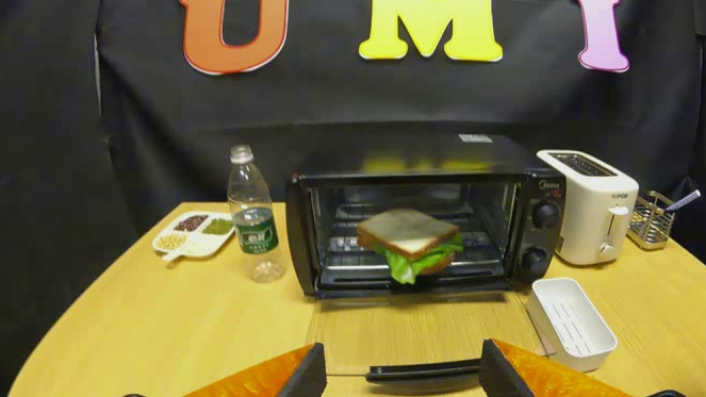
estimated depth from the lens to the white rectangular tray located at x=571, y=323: 32.8 cm
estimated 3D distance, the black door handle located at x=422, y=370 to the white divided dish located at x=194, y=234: 47.8 cm
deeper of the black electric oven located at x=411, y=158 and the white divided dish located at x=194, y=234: the white divided dish
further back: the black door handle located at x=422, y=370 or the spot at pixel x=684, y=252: the spot at pixel x=684, y=252
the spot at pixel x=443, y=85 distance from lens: 71.8 cm
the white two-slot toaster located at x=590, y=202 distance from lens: 39.8 cm
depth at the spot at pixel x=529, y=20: 65.0 cm
